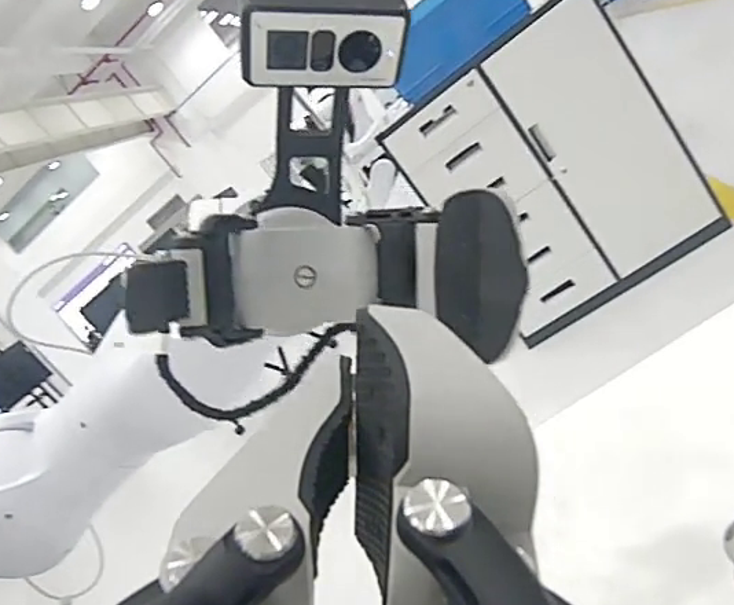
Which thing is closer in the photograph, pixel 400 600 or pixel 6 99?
pixel 400 600

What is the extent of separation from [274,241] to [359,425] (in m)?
0.145

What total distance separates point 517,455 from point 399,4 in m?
0.208

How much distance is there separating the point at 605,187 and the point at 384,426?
2180 millimetres

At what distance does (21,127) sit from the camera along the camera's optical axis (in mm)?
5482

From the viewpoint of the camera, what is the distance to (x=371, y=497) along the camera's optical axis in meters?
0.113

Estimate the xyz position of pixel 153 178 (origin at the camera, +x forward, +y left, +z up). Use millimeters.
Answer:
(5722, 1818, 1079)

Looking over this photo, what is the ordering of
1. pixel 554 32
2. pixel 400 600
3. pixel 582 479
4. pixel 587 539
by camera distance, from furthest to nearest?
pixel 554 32, pixel 582 479, pixel 587 539, pixel 400 600

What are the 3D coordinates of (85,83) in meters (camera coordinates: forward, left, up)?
(6.005, 2.537, 2.013)

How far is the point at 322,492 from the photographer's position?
10.1 centimetres

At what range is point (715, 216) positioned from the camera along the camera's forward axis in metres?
2.138

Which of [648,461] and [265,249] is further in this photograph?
[648,461]

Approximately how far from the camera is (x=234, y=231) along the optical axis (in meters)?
0.252

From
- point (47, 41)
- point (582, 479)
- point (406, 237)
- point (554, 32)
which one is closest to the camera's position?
point (406, 237)

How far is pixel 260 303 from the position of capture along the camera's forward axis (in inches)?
9.96

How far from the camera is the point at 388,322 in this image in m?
0.117

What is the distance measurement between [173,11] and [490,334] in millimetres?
6532

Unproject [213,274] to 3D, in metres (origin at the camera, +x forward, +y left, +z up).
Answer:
(0.247, 0.056, 0.010)

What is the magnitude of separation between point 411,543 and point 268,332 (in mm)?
177

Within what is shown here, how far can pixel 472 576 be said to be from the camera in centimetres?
7.7

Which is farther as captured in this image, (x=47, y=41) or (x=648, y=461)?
(x=47, y=41)

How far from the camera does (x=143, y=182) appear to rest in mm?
5711

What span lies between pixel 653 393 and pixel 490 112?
1730mm
